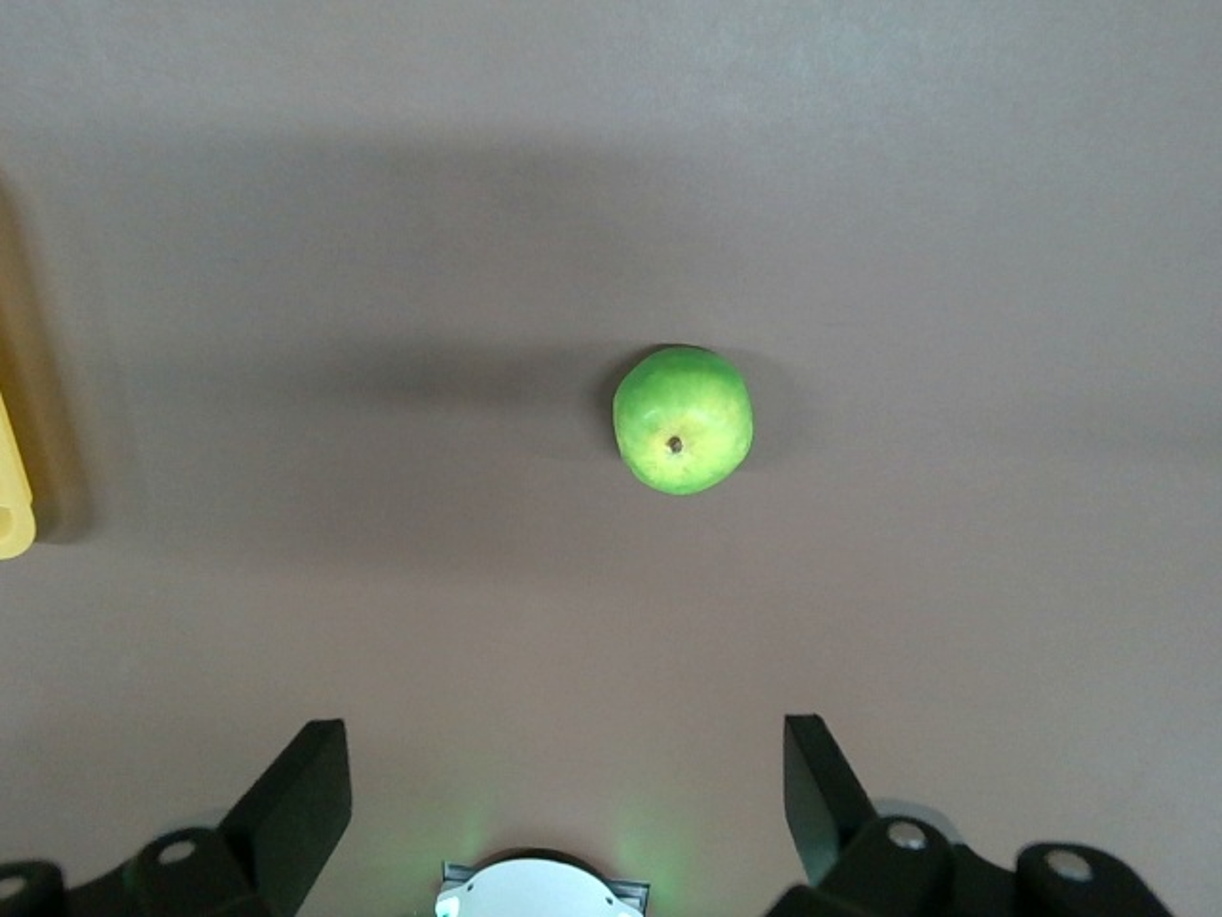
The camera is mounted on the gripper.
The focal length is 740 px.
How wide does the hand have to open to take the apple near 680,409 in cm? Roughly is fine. 8
